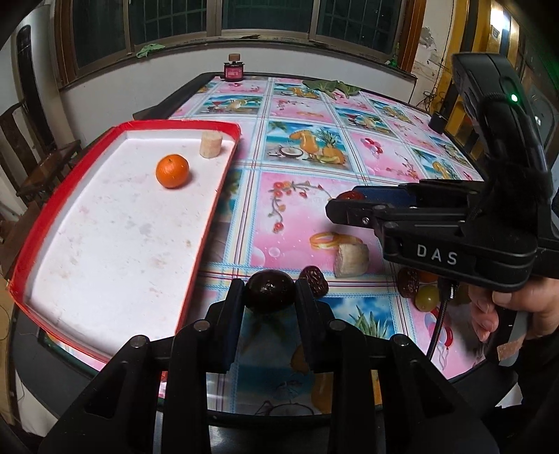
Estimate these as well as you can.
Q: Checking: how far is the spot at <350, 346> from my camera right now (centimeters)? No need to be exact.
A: 6
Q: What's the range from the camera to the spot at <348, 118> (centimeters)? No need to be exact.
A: 40
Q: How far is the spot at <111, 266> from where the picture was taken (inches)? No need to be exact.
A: 6
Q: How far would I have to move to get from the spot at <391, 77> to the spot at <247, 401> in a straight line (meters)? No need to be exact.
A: 1.70
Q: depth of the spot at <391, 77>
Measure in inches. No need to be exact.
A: 40
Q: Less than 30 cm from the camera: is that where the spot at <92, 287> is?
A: yes
